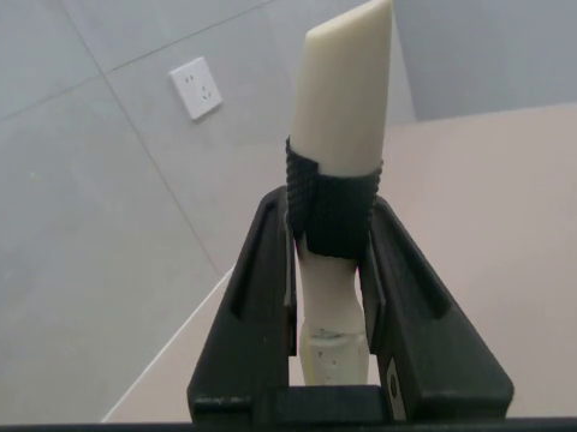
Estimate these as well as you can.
[request] depth from camera for the white utensil at [340, 108]
[reply] Roughly 7.5cm.
[request] depth from camera for the surface at [66, 371]
[reply] Roughly 51.2cm.
[request] depth from camera for the surface at [113, 153]
[reply] Roughly 56.4cm.
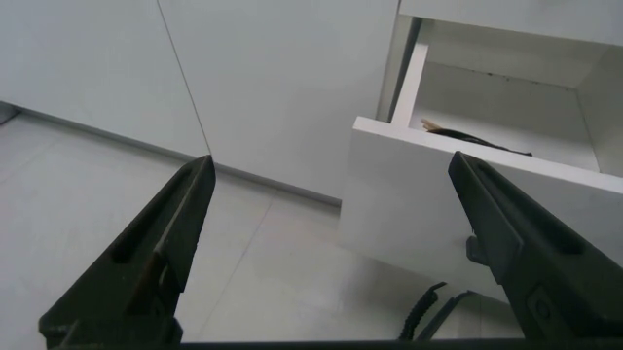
[request] depth from camera for the surface at [77, 129]
[reply] Roughly 100.2cm.
[request] depth from camera for the surface at [91, 157]
[reply] Roughly 93.1cm.
[request] depth from camera for the pale floor at [263, 282]
[reply] Roughly 72.2cm.
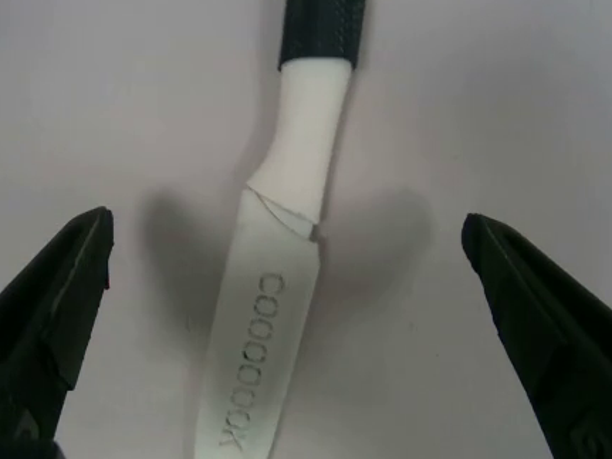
[request] depth from camera for the surface at [592, 240]
[reply] Roughly 17.6cm.
[request] depth from camera for the surface at [247, 334]
[reply] Roughly 16.4cm.
[request] depth from camera for the knife at [280, 316]
[reply] Roughly 16.5cm.
